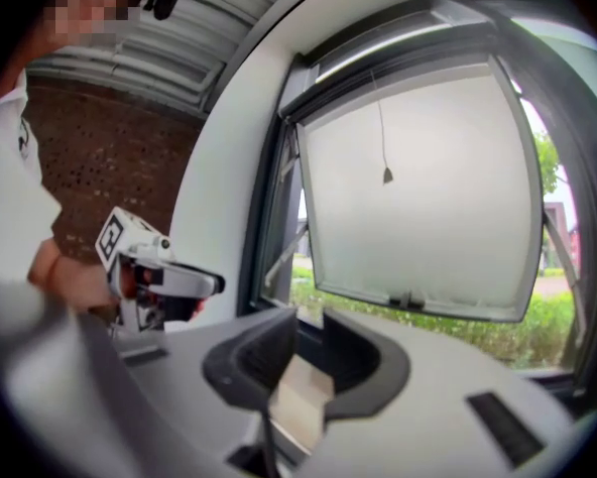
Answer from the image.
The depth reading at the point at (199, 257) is 42.7 cm.
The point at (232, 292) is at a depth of 50.6 cm.
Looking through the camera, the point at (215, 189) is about 45.5 cm away.
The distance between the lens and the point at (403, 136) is 35.4 cm.
